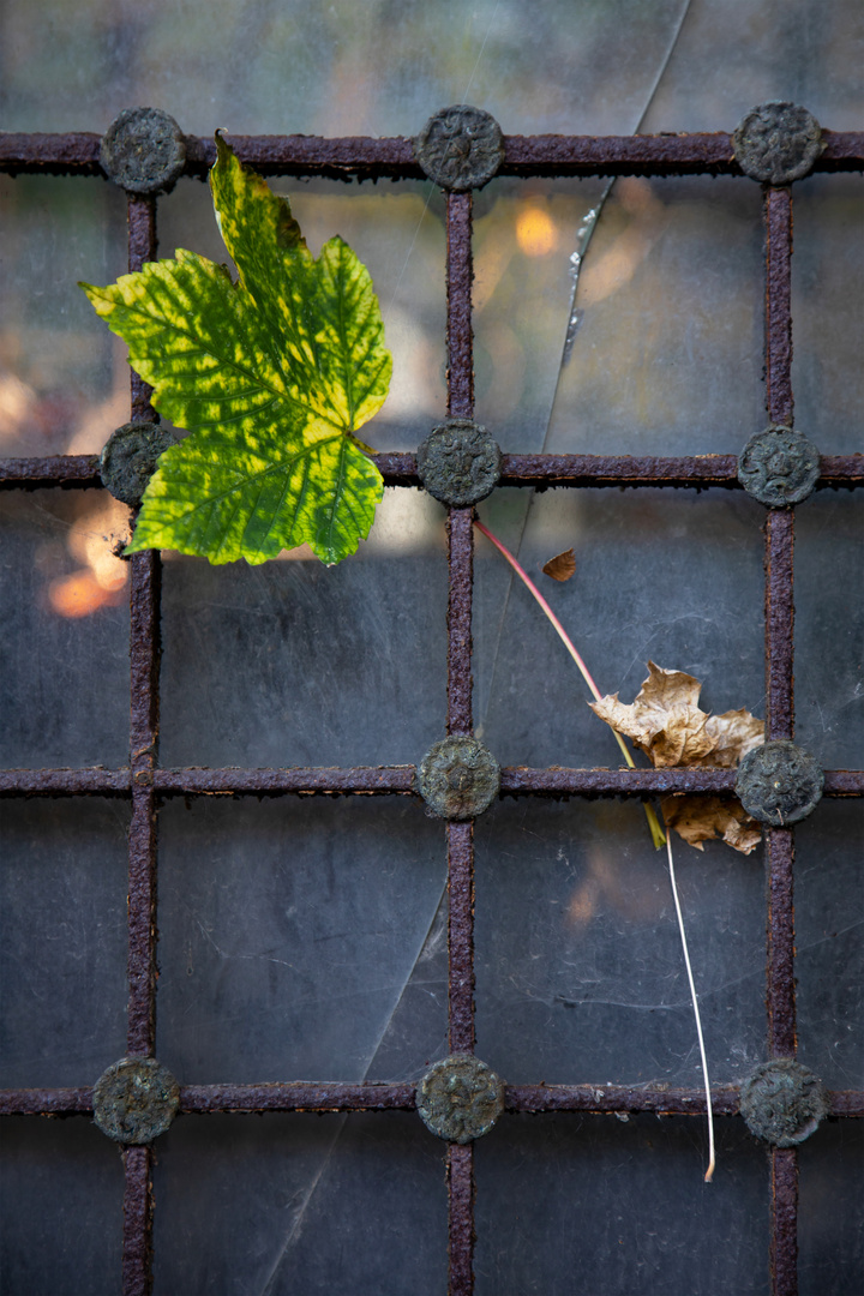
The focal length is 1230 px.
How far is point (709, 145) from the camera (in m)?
0.374
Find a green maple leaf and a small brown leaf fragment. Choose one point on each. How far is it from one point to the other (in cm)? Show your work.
Green maple leaf: pixel (256, 385), depth: about 35.1 cm
Small brown leaf fragment: pixel (681, 724), depth: about 37.6 cm
Gap across the image: about 16.0 cm
Depth gap = 37.6 - 35.1 = 2.5 cm
Distance = sqrt(gap across the image^2 + depth gap^2) = sqrt(16.0^2 + 2.5^2) = 16.2 cm
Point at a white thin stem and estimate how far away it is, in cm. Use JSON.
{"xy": [695, 1006], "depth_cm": 38.1}
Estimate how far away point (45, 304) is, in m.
0.391
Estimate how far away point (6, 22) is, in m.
0.391
